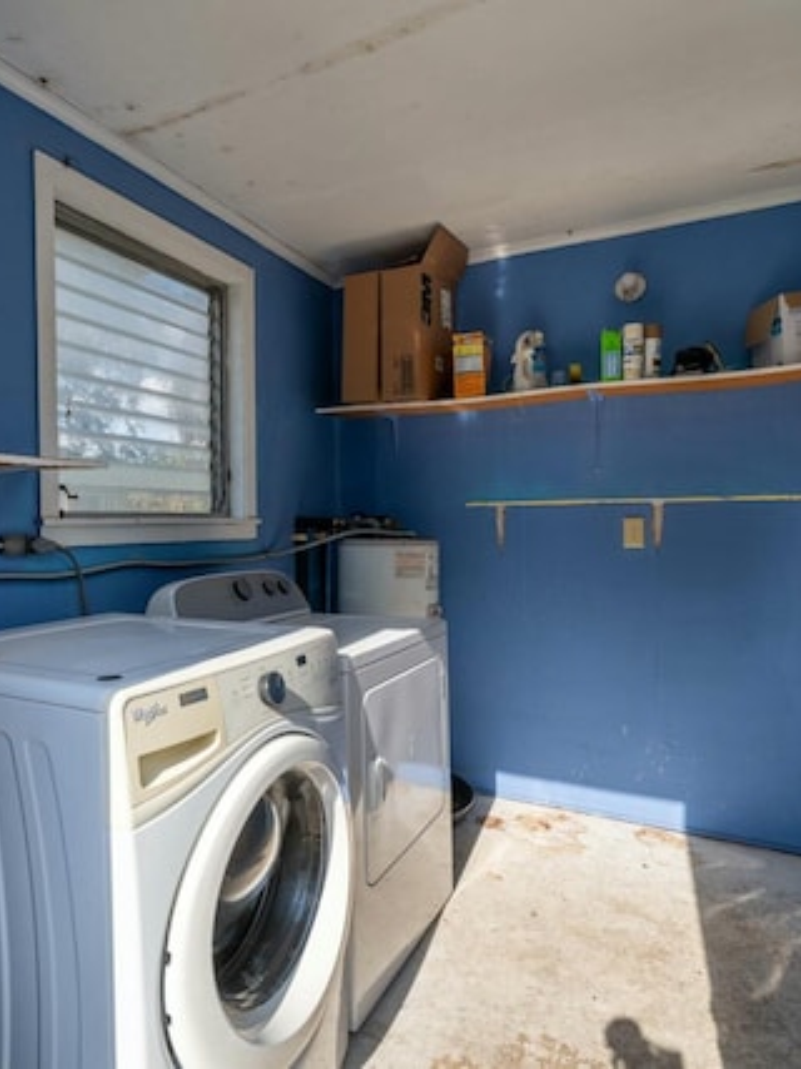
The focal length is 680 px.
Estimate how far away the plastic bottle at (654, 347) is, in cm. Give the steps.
Endpoints: (653, 323), (653, 378)
Actual span ≈ 20.5 cm
Span in pixels = 378 − 323 = 55 px
Depth = focal length × actual span / span in pixels = 680 × 20.5 / 55 = 253.5 cm
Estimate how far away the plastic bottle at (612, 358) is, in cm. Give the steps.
Endpoints: (611, 328), (611, 381)
Actual span ≈ 20.2 cm
Span in pixels = 381 − 328 = 53 px
Depth = focal length × actual span / span in pixels = 680 × 20.2 / 53 = 259.2 cm
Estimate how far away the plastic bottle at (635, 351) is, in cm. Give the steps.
Endpoints: (633, 322), (633, 380)
Actual span ≈ 21.7 cm
Span in pixels = 380 − 322 = 58 px
Depth = focal length × actual span / span in pixels = 680 × 21.7 / 58 = 254.4 cm
